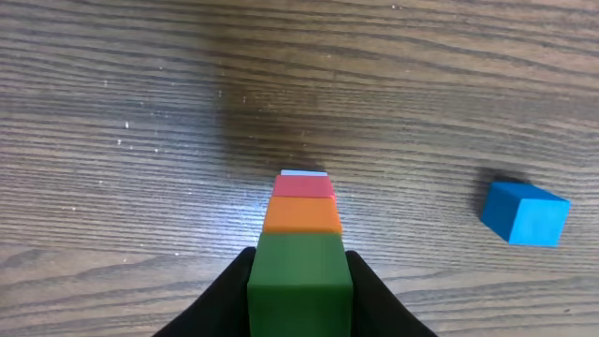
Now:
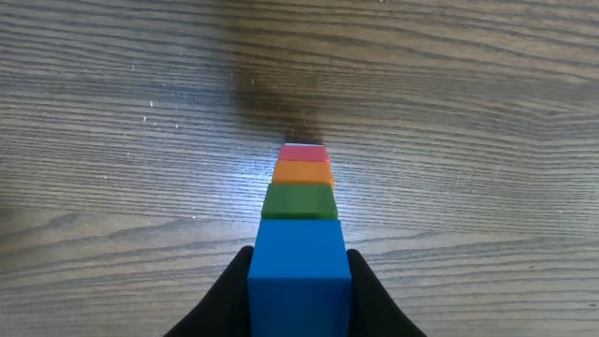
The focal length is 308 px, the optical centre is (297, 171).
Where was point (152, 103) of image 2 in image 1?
[127, 124]
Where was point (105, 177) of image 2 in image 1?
[73, 208]
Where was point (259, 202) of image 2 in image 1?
[252, 237]
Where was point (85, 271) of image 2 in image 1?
[50, 316]
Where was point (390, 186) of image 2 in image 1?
[403, 219]
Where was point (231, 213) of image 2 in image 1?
[220, 250]
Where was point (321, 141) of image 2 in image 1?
[323, 168]
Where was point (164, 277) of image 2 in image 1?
[142, 322]
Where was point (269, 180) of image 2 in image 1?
[263, 211]
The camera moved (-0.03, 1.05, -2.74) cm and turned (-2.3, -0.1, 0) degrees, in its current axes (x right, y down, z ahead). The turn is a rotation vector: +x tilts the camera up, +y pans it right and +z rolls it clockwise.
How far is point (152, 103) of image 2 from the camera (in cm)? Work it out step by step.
In image 1: (127, 124)
Lens distortion: small
Corrected for the turn = (127, 124) rotated by (2.3, 0.1, 0) degrees = (127, 111)
Shift in x = 127 - 152 = -25 px
Pixels from centre = 127 - 297 = -170 px
Depth = (focal length * move right - pixels from centre * move ahead) / shift = (308 * (-0.03) - (-170) * (-2.74)) / (-25) = (-9.24 - 465.8) / (-25) = -475.04 / (-25) = 19.0 cm
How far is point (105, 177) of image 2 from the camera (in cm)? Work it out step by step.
In image 1: (73, 208)
Lens distortion: small
Corrected for the turn = (73, 208) rotated by (2.3, 0.1, 0) degrees = (75, 195)
Shift in x = 75 - 105 = -30 px
Pixels from centre = 75 - 297 = -222 px
Depth = (focal length * move right - pixels from centre * move ahead) / shift = (308 * (-0.03) - (-222) * (-2.74)) / (-30) = (-9.24 - 608.28) / (-30) = -617.52 / (-30) = 20.6 cm
